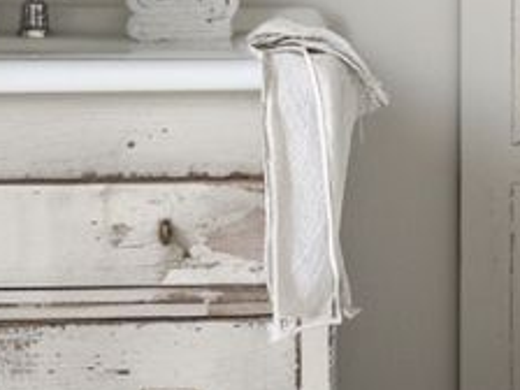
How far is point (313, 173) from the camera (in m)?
2.713
